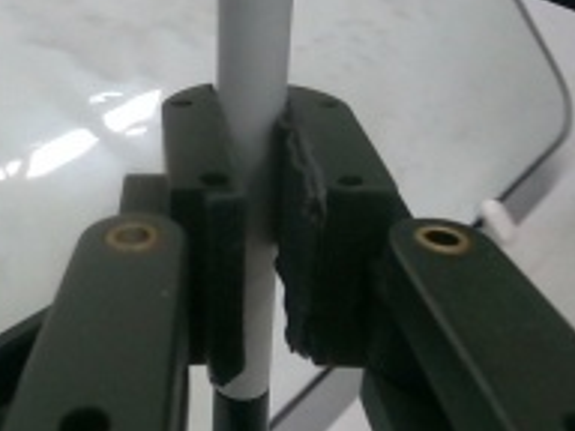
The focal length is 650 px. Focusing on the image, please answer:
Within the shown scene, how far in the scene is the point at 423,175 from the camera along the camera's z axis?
0.30 metres

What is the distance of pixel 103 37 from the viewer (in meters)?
0.22

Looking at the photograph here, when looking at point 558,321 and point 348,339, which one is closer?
point 558,321

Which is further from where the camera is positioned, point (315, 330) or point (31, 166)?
point (31, 166)

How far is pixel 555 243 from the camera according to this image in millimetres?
354

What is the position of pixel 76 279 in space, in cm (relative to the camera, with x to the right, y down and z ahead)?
(-2.3, 0.7, 6.9)

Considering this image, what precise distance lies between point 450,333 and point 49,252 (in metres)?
0.16

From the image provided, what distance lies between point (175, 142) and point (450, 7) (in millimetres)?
278

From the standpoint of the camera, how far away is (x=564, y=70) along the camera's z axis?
0.49 m

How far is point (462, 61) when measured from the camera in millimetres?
334

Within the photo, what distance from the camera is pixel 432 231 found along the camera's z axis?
8.5 cm

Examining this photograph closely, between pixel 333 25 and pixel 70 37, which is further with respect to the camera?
pixel 333 25

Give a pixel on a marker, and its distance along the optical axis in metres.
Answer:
[256,70], 0.102 metres

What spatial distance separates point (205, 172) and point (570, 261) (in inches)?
11.82

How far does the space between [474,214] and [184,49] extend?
0.515 ft

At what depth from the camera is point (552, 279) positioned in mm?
335

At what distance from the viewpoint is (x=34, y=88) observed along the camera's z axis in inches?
7.96

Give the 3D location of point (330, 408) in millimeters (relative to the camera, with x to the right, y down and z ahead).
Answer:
(17, 78, 269)
